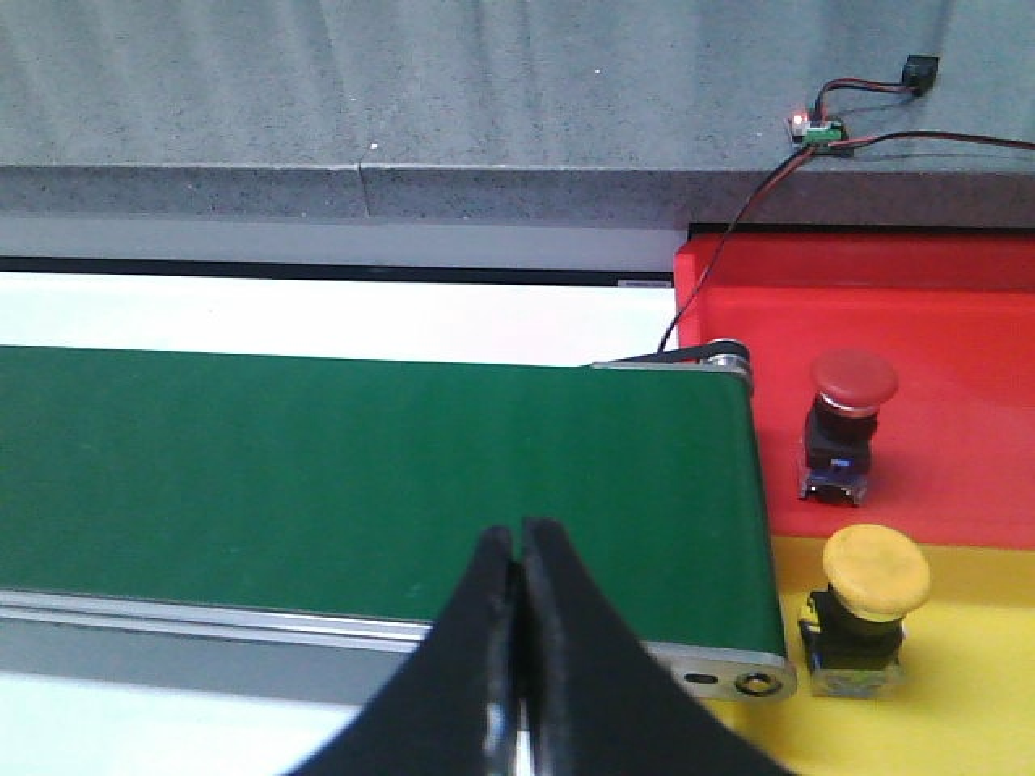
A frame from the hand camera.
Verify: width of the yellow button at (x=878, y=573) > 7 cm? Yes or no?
no
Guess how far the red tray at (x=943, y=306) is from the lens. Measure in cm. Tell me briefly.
The red tray at (x=943, y=306) lies at roughly 52.9 cm from the camera.
